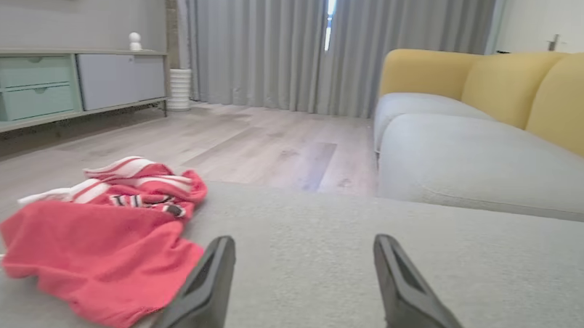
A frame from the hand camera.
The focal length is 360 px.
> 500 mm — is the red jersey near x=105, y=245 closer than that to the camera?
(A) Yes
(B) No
(A)
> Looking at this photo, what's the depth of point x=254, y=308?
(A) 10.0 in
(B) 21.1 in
(A)
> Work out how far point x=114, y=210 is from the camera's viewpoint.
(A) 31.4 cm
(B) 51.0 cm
(A)
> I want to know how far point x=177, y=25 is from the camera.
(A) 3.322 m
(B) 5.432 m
(A)
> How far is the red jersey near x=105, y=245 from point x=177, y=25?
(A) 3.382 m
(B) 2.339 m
(A)
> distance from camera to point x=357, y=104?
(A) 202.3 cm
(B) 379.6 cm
(B)
